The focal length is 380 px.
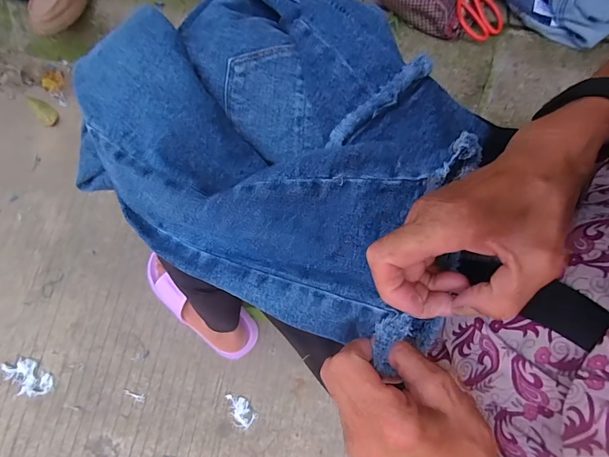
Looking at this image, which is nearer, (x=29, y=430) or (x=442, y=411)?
(x=442, y=411)

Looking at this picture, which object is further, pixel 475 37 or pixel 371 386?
pixel 475 37

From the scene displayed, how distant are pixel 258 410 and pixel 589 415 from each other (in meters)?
0.58

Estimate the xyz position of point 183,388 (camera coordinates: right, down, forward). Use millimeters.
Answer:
(-225, 301, 686)

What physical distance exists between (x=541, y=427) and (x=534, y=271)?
0.12 metres

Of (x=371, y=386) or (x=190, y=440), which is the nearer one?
(x=371, y=386)

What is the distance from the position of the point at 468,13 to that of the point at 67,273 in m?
0.94

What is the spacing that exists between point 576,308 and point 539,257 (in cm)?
8.1

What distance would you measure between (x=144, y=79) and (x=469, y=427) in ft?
1.15

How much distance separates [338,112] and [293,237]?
11.7 centimetres

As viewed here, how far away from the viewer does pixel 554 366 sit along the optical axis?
240 millimetres

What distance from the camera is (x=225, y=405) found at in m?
0.68

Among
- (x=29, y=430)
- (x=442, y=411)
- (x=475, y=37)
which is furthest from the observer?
(x=475, y=37)

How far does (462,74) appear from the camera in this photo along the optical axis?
0.78 m

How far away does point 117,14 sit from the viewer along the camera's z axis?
802 mm

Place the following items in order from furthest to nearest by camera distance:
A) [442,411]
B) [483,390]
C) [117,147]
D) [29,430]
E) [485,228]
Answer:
[29,430]
[117,147]
[483,390]
[442,411]
[485,228]

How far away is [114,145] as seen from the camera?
1.026 feet

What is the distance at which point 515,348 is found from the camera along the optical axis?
25.6 centimetres

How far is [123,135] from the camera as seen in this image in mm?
315

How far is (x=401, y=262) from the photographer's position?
20.2 centimetres

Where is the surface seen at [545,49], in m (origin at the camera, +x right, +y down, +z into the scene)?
(0.489, -0.361, 0.795)

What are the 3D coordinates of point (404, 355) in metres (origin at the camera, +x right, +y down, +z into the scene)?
(0.065, 0.083, 0.241)

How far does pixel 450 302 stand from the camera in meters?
0.23
